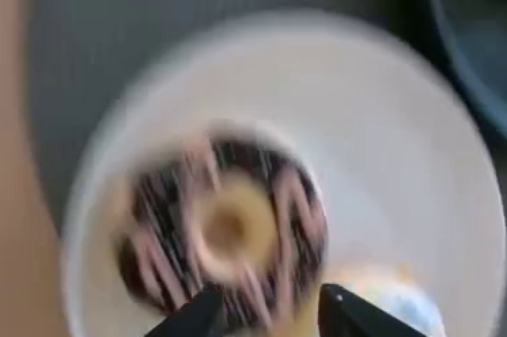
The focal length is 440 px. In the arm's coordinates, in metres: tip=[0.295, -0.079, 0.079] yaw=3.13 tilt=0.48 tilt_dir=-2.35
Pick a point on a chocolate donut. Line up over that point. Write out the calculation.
Chocolate donut: at (220, 235)
Going straight down, the gripper lands at: (177, 269)
Gap right in the picture ≈ 0.007 m
Gap up in the picture ≈ 0.015 m
Picture right, in the arm's axes = (cos(yaw), sin(yaw)) = (cos(3.13), sin(3.13)) = (-1.000, 0.012)
Picture up, in the arm's axes = (-sin(yaw), cos(yaw)) = (-0.012, -1.000)
Move = gap right · picture right + gap up · picture up = 0.007 · (-1.000, 0.012) + 0.015 · (-0.012, -1.000) = (-0.007, -0.015) m
Target = tip + move = (0.295, -0.079) + (-0.007, -0.015) = (0.288, -0.094) m
Length of the move = √((-0.007)² + (-0.015)²) = 0.017 m
Lined up already (within 0.02 m)? 0.017 < 0.02, so yes
